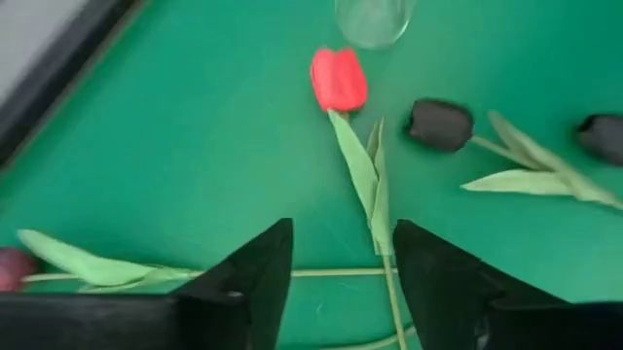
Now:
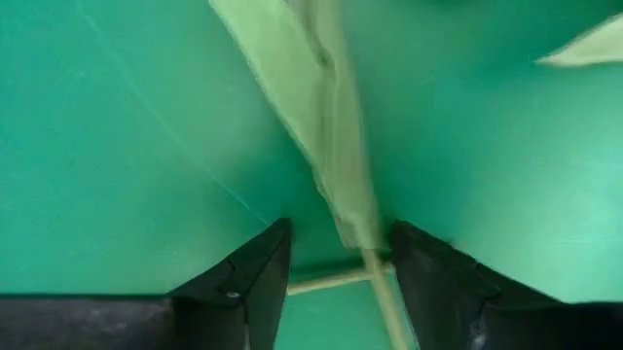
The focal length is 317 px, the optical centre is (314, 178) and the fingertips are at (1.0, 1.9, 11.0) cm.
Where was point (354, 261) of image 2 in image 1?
[379, 264]
